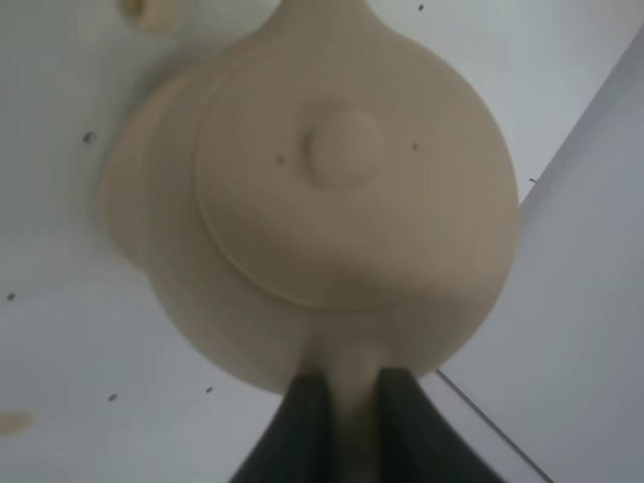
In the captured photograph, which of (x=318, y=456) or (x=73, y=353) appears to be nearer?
(x=318, y=456)

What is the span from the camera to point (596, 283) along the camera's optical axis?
1.451 ft

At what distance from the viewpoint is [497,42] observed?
13.47 inches

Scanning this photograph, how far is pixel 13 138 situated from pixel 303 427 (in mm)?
173

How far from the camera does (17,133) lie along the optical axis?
21.5 centimetres

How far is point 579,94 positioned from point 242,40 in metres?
0.276

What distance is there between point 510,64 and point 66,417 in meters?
0.306

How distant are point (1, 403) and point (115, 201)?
0.111 m

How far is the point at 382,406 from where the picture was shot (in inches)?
4.10

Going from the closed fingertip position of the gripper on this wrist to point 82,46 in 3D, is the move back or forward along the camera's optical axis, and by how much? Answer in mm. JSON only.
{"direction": "forward", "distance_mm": 92}

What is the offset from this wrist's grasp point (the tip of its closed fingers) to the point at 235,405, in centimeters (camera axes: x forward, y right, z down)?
(25.8, -5.7, 7.0)

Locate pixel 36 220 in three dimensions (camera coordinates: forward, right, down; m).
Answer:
(0.237, -0.110, -0.008)

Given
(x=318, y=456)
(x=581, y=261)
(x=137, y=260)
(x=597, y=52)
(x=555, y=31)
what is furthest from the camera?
(x=581, y=261)

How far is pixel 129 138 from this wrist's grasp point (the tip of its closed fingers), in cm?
15.4

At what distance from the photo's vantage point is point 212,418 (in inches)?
14.70

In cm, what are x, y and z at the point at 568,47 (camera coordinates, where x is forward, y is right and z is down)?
(38.5, 15.1, -12.1)

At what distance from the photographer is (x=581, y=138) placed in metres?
0.457

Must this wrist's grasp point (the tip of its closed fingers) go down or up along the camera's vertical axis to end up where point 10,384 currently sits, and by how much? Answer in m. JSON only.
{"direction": "down", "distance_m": 0.033}

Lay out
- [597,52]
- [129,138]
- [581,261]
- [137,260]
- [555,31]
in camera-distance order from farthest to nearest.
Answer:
[581,261]
[597,52]
[555,31]
[137,260]
[129,138]

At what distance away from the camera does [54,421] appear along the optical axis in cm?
29.8

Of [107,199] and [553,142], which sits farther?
[553,142]

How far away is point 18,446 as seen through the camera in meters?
0.293

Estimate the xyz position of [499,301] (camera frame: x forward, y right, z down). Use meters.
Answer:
(0.483, 0.137, 0.047)

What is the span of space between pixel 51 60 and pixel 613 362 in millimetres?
388

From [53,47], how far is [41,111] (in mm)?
23

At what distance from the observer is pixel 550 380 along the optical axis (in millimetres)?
449
